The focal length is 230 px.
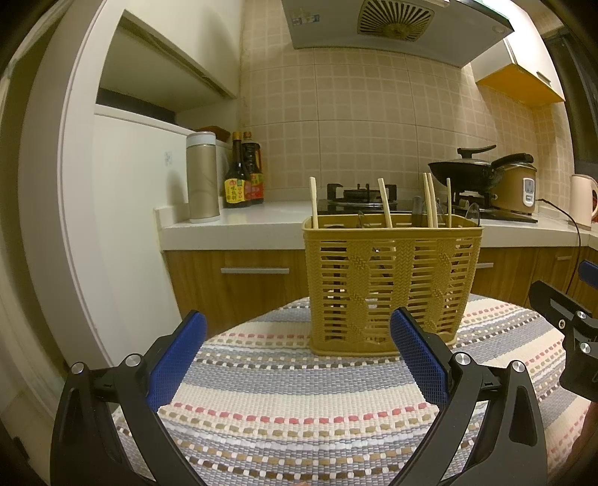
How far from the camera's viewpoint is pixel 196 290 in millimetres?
489

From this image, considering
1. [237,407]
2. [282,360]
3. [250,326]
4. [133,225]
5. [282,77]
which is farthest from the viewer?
[282,77]

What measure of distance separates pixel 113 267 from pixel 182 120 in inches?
36.45

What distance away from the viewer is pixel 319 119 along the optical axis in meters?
0.884

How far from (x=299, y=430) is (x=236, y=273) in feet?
1.158

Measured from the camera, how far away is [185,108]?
873 millimetres

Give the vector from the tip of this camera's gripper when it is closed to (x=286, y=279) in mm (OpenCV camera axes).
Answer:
(-24, 28, 324)

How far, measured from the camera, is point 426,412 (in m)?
0.143

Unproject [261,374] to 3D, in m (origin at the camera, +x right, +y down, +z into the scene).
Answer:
(-0.040, 0.135, 0.216)

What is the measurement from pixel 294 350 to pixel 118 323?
1.079 ft

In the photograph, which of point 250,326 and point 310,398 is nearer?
point 310,398

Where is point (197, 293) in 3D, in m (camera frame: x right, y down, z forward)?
(-0.236, 0.105, 0.491)

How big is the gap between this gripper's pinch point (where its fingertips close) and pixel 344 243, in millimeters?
87

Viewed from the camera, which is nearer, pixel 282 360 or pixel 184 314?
pixel 282 360

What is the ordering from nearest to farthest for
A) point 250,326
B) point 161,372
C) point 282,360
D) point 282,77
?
point 161,372, point 282,360, point 250,326, point 282,77

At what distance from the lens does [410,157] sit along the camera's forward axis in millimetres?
886

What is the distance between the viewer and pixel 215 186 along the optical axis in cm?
48.0

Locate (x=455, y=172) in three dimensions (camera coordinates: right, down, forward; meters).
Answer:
(0.514, -0.249, 0.599)

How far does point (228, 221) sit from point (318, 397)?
15.42 inches

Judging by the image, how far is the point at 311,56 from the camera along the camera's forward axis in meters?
0.794

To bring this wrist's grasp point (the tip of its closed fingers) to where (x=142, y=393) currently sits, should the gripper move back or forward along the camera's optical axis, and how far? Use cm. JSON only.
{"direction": "back", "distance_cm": 8.3}

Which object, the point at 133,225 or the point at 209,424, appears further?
the point at 133,225

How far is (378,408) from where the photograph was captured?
0.162m

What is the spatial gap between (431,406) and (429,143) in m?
1.058

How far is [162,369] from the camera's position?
0.063 m

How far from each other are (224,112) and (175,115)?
0.928 ft

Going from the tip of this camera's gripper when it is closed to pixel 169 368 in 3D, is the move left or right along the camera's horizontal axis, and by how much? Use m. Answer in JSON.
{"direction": "left", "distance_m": 0.048}
